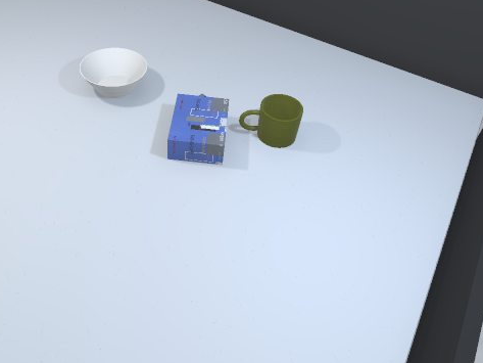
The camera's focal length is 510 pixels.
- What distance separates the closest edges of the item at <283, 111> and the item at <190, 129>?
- Approximately 2.4 cm
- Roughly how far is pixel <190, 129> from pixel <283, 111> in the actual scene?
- Approximately 21.4 cm
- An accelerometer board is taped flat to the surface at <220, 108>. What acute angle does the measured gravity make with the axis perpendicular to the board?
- Approximately 0 degrees
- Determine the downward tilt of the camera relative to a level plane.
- Approximately 47 degrees
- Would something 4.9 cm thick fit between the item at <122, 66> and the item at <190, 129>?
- Yes
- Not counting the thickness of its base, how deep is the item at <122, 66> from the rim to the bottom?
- Approximately 5.4 cm
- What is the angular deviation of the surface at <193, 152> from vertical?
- Approximately 0 degrees
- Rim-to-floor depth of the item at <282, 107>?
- Approximately 6.8 cm
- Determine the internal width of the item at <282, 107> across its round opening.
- Approximately 7.8 cm
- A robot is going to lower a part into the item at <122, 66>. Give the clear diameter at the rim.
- Approximately 14.0 cm
